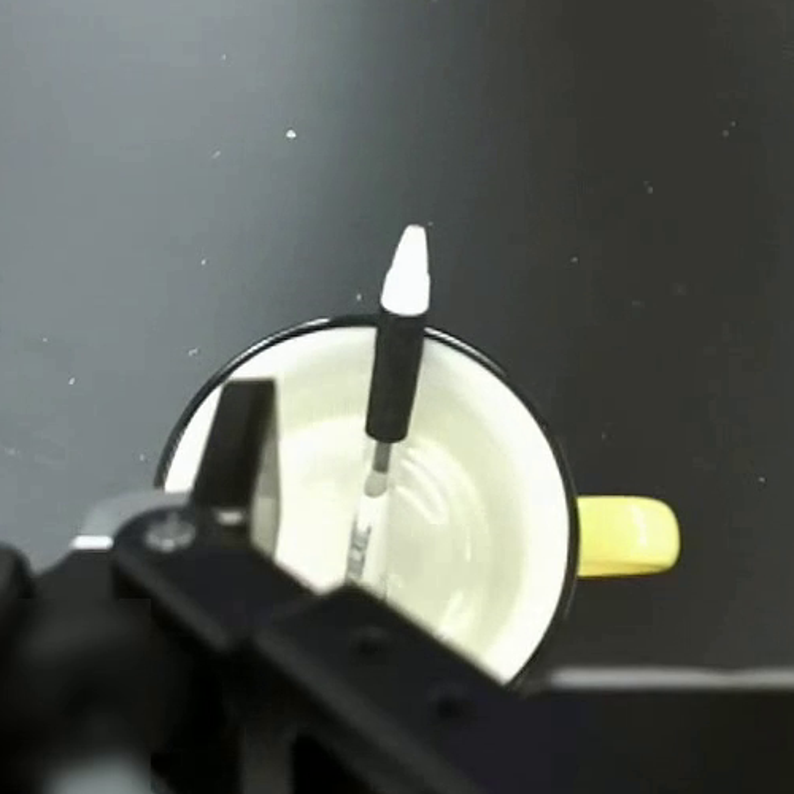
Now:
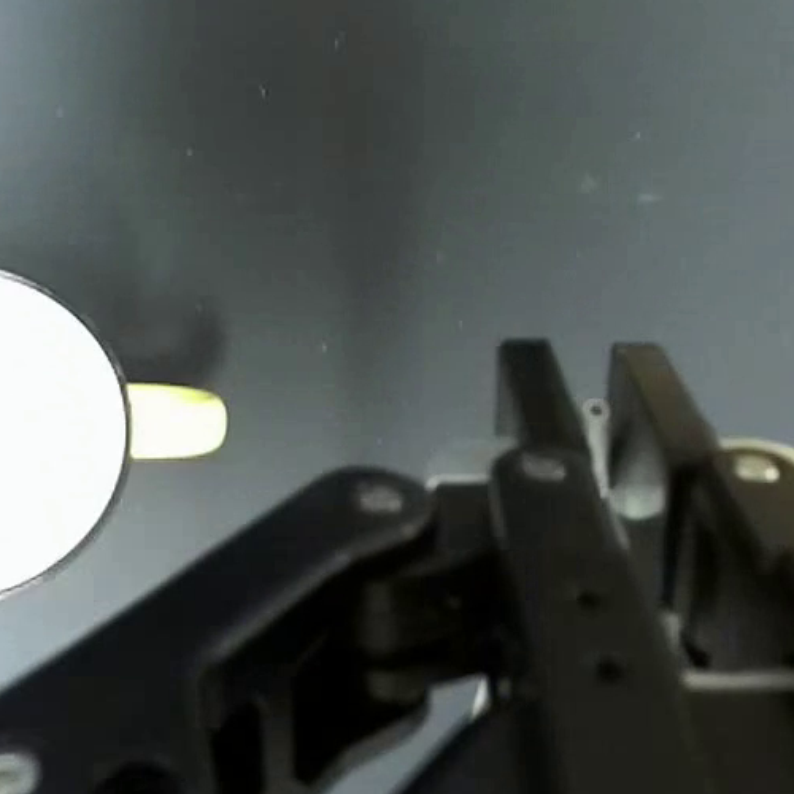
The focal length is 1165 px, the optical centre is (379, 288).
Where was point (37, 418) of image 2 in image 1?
[454, 499]
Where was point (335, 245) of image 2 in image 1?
[756, 355]
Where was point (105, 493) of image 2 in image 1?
[545, 597]
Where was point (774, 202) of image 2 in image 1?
out of view
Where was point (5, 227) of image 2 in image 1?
hidden
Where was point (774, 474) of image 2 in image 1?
on the gripper
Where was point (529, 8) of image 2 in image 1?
out of view
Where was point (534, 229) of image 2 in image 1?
out of view
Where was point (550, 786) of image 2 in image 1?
on the gripper
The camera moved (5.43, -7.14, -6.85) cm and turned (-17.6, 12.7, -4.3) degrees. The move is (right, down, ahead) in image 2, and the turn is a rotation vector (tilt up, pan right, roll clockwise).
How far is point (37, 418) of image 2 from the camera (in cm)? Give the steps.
In image 1: (454, 499)
Lens distortion: small
Without the rotation = (454, 499) rotated by (17.6, -12.7, 4.3) degrees = (190, 132)
Parallax in y = 132 - 418 = -286 px
Pixels from centre = 132 - 288 = -156 px
Depth = (focal length * move down - pixels from centre * move ahead) / parallax = (1165 * (-7.14) - (-156) * (-6.85)) / (-286) = (-8318.1 - 1068.6) / (-286) = -9386.7 / (-286) = 32.8 cm
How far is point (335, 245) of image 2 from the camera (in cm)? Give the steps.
In image 1: (756, 355)
Lens distortion: small
Without the rotation = (756, 355) rotated by (17.6, -12.7, 4.3) degrees = (498, 13)
Parallax in y = 13 - 245 = -232 px
Pixels from centre = 13 - 288 = -275 px
Depth = (focal length * move down - pixels from centre * move ahead) / parallax = (1165 * (-7.14) - (-275) * (-6.85)) / (-232) = (-8318.1 - 1883.75) / (-232) = -10201.85 / (-232) = 44.0 cm
